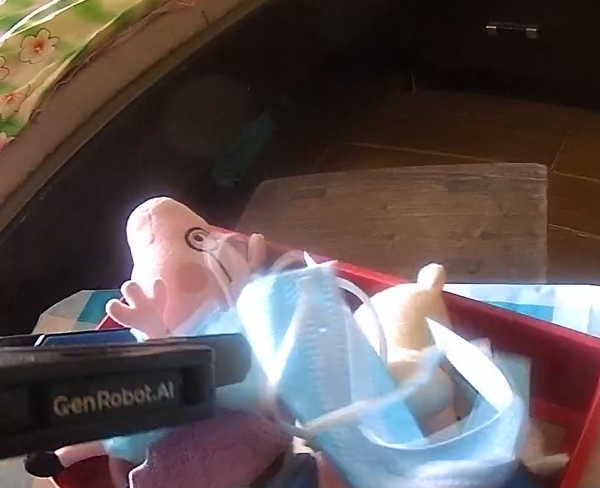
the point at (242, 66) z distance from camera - 29.4 in
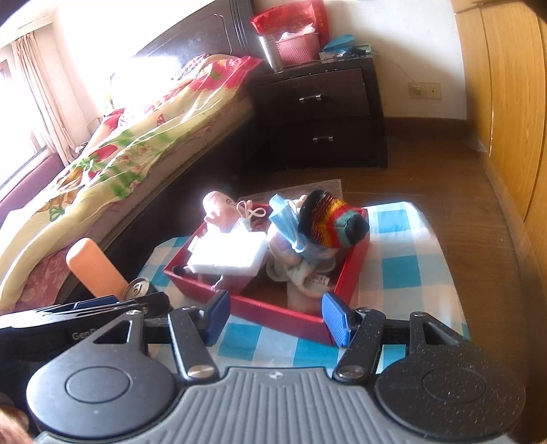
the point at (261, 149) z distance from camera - 45.8 in
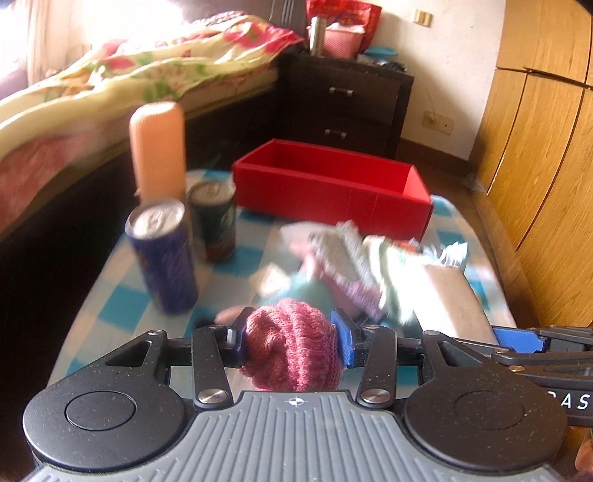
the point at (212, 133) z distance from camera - 28.6 in
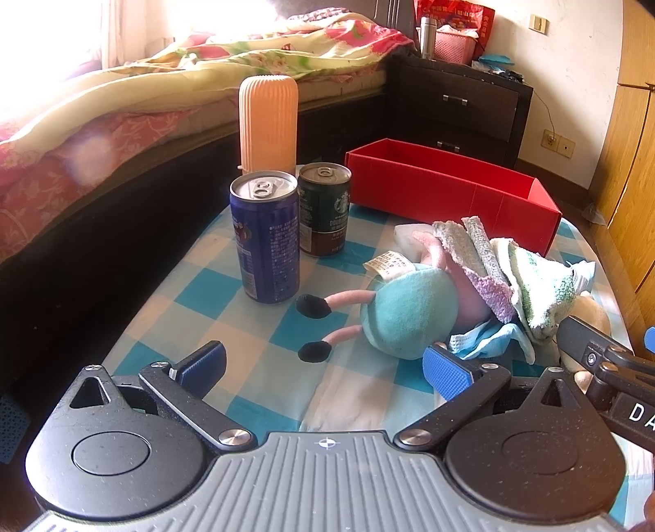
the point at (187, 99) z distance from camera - 14.8 in
